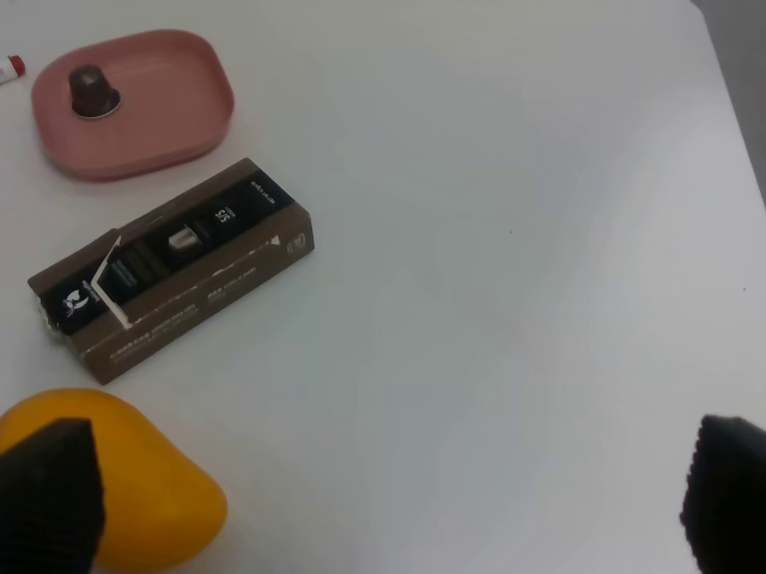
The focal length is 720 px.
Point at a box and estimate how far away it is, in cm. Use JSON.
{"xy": [181, 268], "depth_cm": 40.9}
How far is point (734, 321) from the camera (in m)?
0.421
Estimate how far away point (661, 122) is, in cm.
52.2
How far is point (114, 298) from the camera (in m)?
0.397
